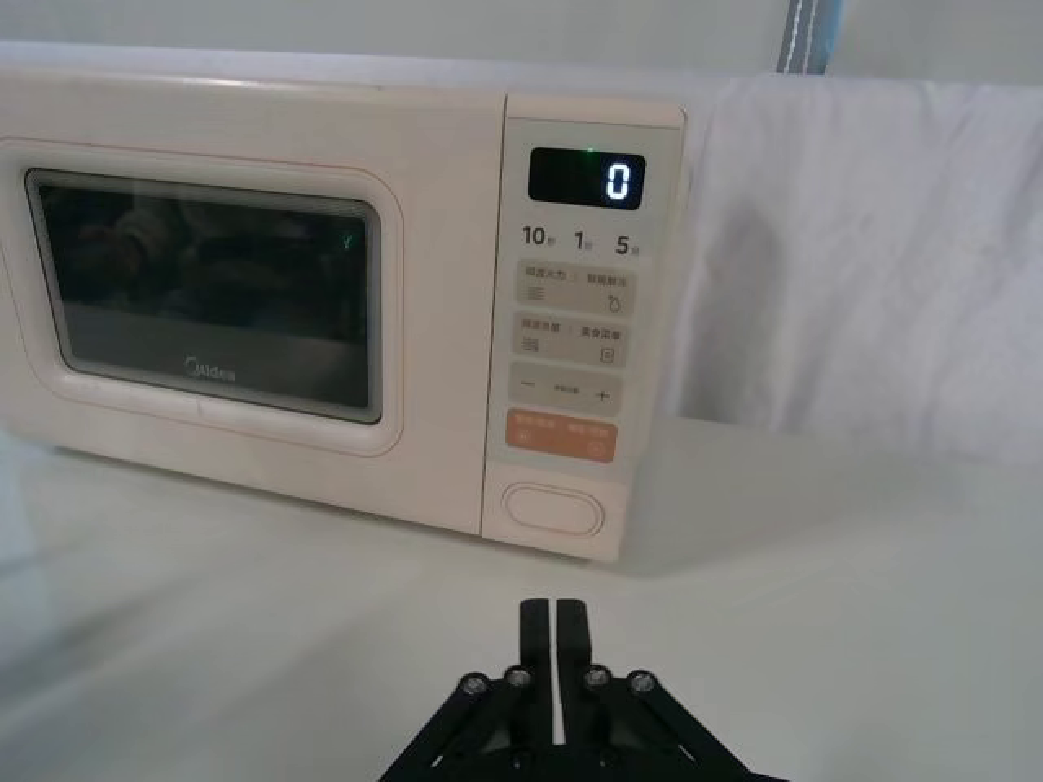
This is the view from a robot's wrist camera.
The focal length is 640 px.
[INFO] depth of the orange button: 0.340 metres
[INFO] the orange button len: 0.058 metres
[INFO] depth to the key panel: 0.321 metres
